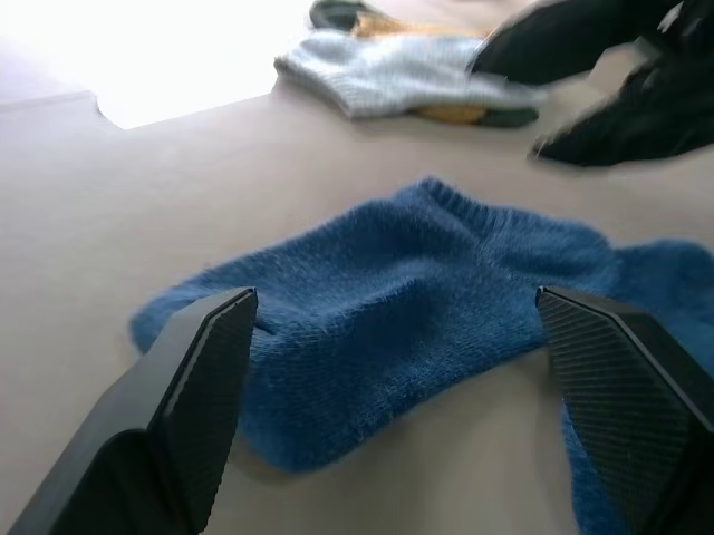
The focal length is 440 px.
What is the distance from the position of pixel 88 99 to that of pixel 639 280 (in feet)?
0.832

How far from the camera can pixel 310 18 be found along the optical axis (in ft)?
1.054

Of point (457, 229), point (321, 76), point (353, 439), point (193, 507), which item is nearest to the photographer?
point (193, 507)

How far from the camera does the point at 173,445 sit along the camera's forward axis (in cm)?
6.0

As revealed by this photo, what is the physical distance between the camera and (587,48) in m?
0.152

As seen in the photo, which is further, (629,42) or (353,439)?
(629,42)

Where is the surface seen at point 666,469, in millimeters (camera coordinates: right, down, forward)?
(44, 28, 62)

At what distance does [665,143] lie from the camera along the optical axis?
5.14 inches

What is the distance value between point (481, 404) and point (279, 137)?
0.478 feet

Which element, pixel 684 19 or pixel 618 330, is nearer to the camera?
pixel 618 330

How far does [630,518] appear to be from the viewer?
0.067 metres

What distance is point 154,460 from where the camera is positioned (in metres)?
0.059

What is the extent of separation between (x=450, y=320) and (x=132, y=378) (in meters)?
0.106

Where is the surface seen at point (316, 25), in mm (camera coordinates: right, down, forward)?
(-29, -179, 315)

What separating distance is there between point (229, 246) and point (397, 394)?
80mm

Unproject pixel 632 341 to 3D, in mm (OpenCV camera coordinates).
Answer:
(44, 11, 70)

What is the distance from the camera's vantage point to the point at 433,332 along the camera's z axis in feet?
0.468

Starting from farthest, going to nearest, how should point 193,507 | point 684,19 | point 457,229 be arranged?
point 457,229 > point 684,19 > point 193,507

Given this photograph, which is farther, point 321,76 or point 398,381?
point 321,76

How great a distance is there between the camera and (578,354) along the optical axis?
85mm

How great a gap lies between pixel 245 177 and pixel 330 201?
36 mm

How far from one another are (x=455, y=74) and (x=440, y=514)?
238 millimetres

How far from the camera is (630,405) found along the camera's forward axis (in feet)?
0.227
